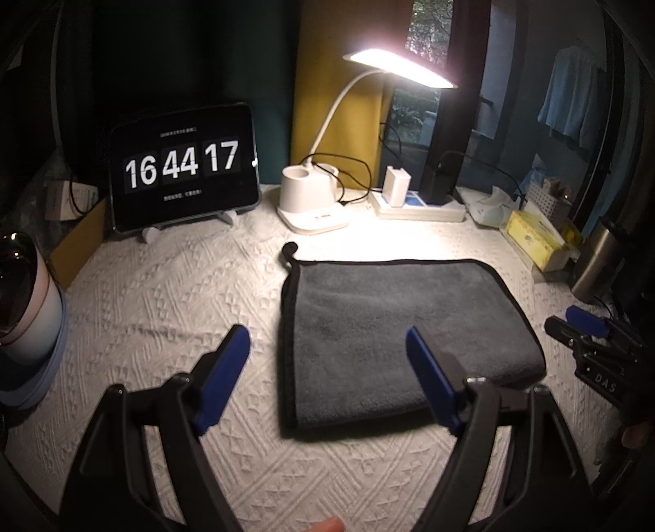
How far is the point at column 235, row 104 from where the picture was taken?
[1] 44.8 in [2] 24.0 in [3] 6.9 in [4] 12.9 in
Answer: [4] 12.9 in
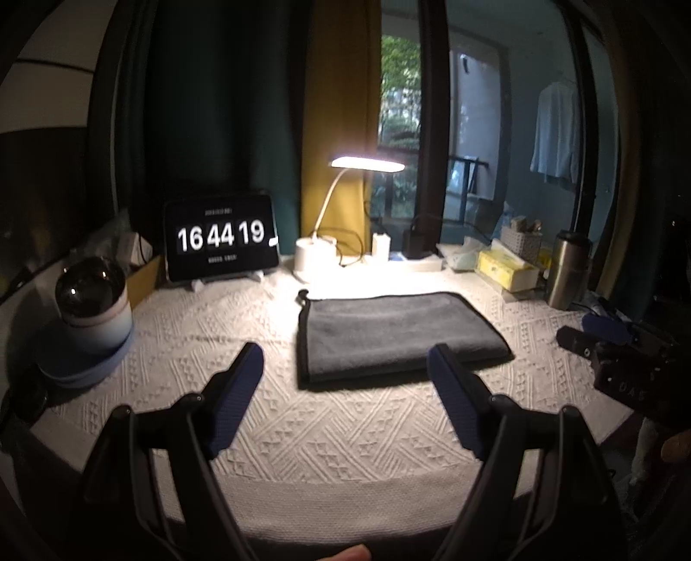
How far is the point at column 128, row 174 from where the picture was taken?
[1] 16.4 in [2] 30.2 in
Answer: [1] 16.4 in
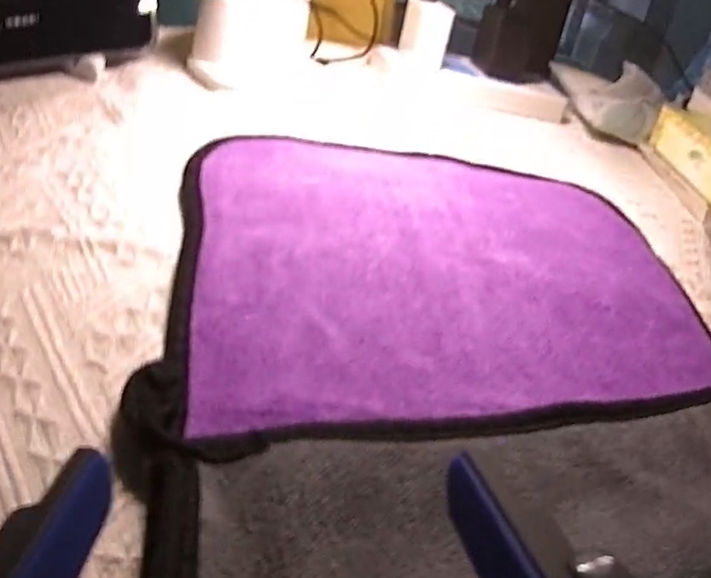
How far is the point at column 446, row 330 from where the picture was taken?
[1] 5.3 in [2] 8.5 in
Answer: [2] 8.5 in
